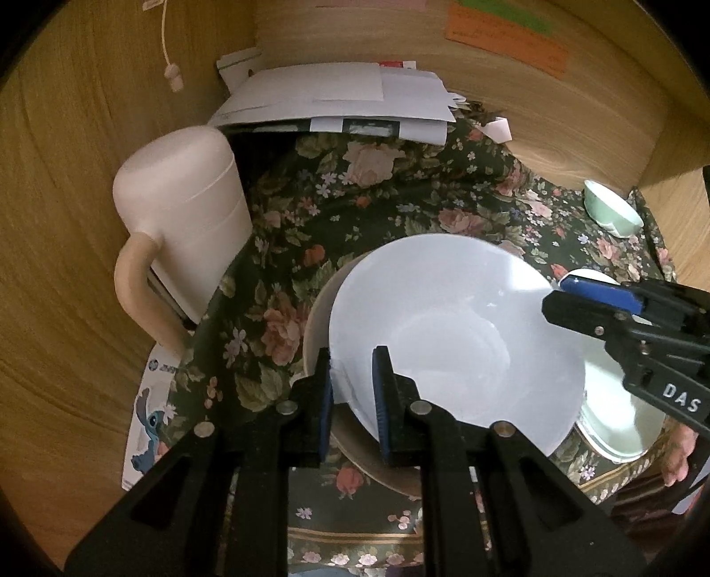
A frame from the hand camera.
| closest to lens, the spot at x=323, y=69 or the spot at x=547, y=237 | the spot at x=323, y=69 |
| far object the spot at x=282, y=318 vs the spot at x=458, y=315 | the spot at x=282, y=318 |
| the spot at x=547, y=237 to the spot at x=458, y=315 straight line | 23.7 cm |
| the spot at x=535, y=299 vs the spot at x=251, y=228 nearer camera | the spot at x=535, y=299 |
